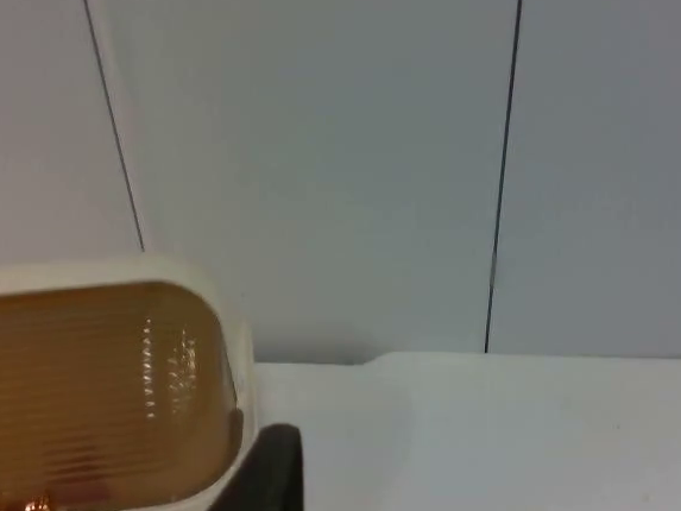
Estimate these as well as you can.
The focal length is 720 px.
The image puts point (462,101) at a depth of 0.705 m.
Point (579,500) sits 0.688 m from the camera.
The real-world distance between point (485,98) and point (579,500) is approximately 0.394 m.
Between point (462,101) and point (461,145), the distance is 0.047 m.
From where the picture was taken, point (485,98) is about 0.702 m away.
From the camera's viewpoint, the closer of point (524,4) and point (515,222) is point (524,4).
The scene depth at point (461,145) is 0.732 m.
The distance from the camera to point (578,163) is 0.735 m.
